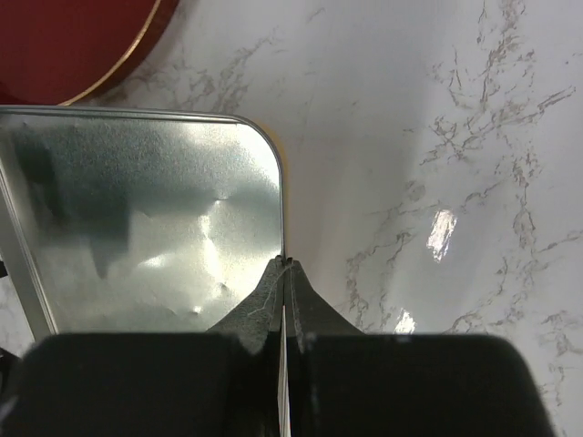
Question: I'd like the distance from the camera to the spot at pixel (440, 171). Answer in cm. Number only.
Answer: 22.0

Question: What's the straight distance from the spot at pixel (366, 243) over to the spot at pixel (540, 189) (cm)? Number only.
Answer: 10.6

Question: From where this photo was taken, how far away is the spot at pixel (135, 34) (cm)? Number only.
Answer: 26.1

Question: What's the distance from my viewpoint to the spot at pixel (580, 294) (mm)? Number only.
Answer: 207

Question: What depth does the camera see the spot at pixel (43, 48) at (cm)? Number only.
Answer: 29.0

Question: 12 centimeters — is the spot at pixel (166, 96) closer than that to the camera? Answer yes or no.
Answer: No.

